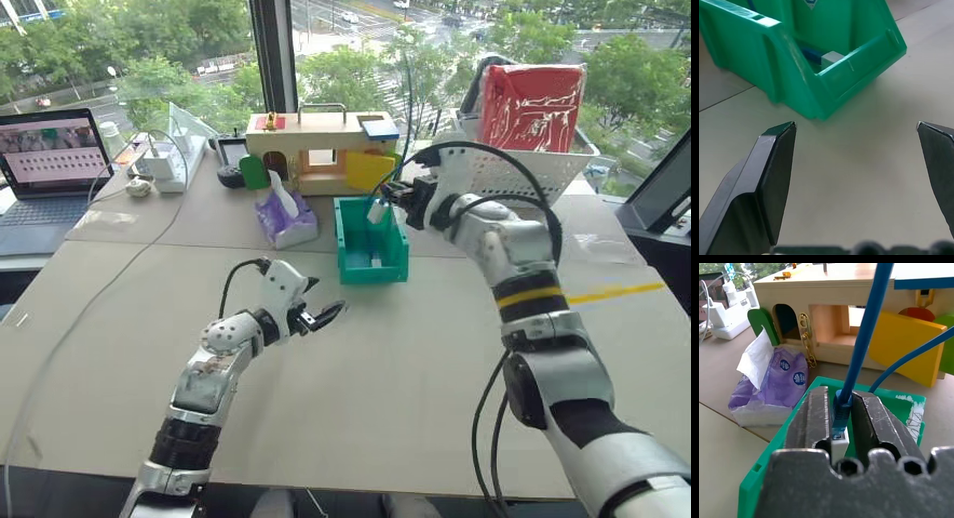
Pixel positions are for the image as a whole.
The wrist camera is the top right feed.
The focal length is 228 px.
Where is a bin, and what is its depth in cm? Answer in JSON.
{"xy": [770, 36], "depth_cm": 14.8}
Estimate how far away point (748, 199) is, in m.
0.061
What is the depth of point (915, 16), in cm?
35.3
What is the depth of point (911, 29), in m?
0.323
